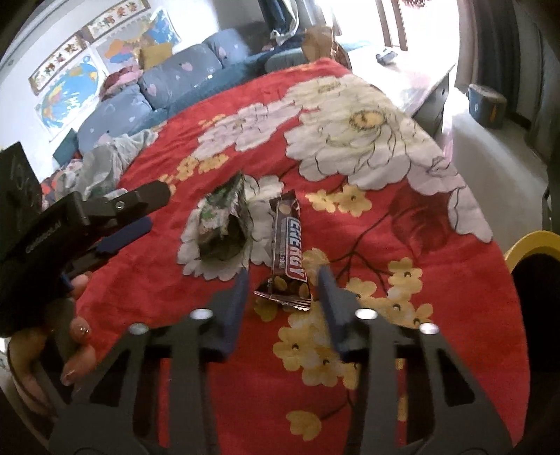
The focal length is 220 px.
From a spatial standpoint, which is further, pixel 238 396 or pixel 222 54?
pixel 222 54

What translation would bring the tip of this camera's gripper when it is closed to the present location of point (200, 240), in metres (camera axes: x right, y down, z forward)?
(-0.062, -0.023, 0.028)

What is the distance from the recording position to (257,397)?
0.088m

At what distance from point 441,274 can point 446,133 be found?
54.70 inches

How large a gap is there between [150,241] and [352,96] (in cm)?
30.1

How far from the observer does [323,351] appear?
0.095 metres

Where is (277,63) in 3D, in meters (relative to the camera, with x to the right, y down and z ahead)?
(-0.016, -1.373, 1.490)

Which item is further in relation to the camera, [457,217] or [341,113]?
[341,113]

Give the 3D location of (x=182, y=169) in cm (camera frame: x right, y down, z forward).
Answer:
(-13.3, -7.2, 26.7)

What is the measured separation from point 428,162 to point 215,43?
2.916 m

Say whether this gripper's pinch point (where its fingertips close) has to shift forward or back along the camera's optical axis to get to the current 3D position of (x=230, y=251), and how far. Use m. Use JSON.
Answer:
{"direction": "forward", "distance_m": 0.025}

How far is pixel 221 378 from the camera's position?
3.91 inches

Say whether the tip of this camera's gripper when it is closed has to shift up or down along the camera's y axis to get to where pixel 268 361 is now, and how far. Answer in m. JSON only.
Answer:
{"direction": "down", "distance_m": 0.039}

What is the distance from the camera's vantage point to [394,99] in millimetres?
519

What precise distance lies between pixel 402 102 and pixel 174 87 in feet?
7.740

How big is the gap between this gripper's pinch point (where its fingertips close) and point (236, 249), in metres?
0.044

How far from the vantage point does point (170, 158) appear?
1.039 ft

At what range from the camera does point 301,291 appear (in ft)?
0.383

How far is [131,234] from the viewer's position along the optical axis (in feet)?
0.546

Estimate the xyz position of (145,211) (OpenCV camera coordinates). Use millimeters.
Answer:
(-82, -7, 114)

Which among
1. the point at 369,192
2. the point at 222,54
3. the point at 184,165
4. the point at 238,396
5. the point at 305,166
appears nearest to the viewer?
the point at 238,396

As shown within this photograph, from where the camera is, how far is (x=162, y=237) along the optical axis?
0.644 feet

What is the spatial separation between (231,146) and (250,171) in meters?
0.075

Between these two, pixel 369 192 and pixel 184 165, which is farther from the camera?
pixel 184 165

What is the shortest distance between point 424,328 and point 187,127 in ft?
1.582

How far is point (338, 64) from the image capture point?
1.248ft

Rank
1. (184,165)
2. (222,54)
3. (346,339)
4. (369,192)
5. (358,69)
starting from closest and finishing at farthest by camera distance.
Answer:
(346,339), (369,192), (184,165), (358,69), (222,54)
